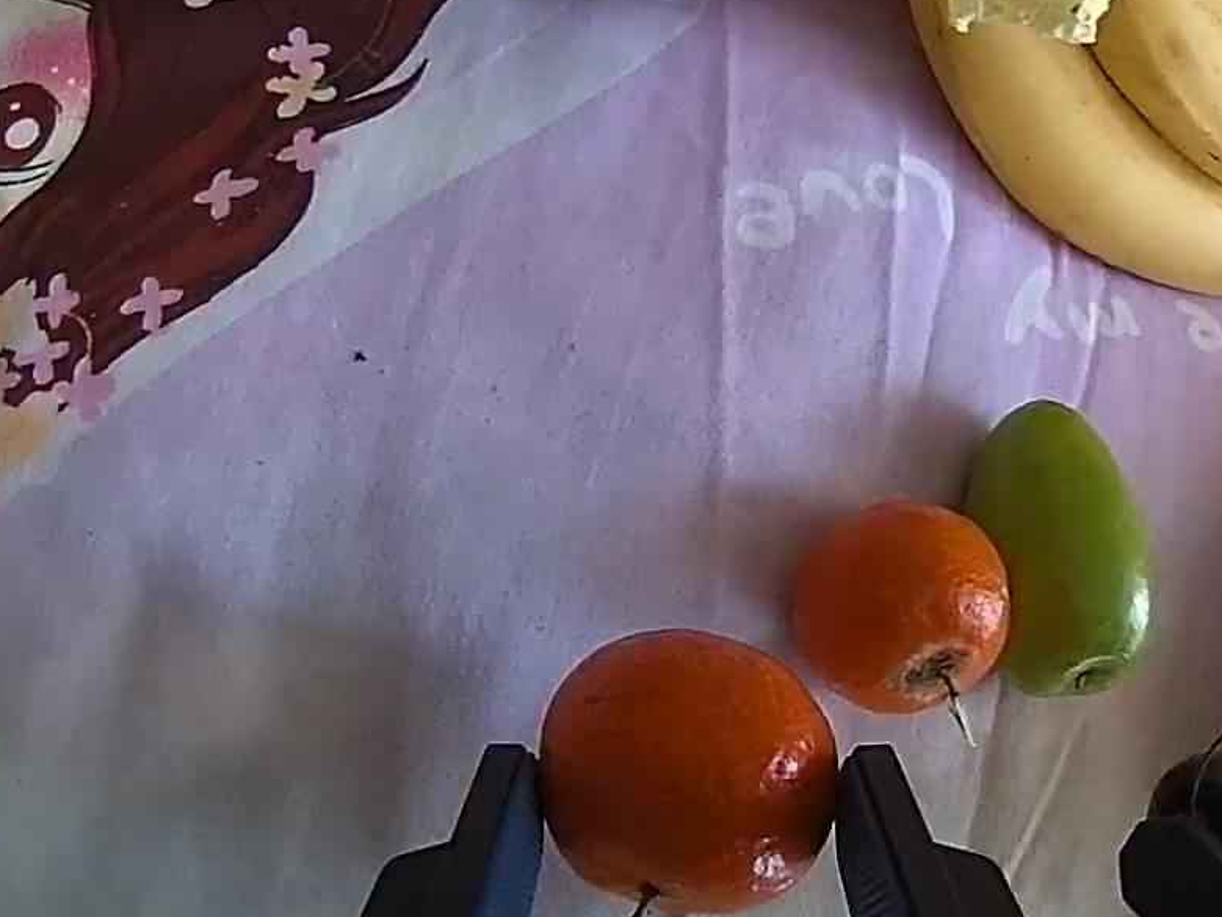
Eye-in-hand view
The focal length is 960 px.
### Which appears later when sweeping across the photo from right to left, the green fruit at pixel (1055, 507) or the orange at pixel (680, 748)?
The orange

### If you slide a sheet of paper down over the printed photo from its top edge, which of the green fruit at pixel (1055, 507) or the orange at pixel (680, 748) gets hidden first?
The green fruit

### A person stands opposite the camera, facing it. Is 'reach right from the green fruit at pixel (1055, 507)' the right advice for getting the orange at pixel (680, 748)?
Yes

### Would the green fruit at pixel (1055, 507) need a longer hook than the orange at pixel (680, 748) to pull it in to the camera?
Yes

